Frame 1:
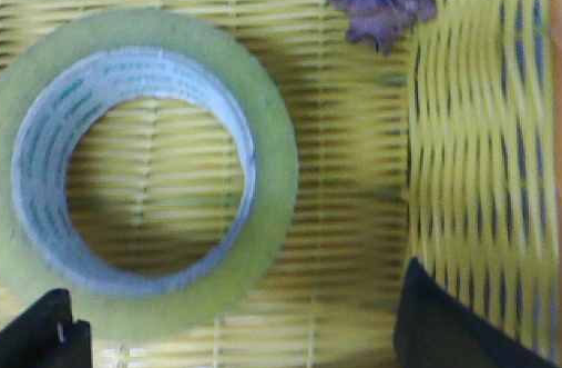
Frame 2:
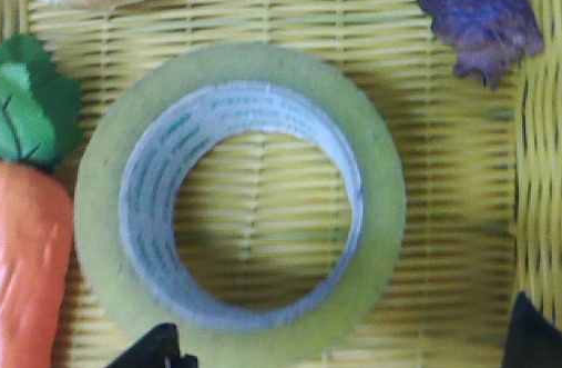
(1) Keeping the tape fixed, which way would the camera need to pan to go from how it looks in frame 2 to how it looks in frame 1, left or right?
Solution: right
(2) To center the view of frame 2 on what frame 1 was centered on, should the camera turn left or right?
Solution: right
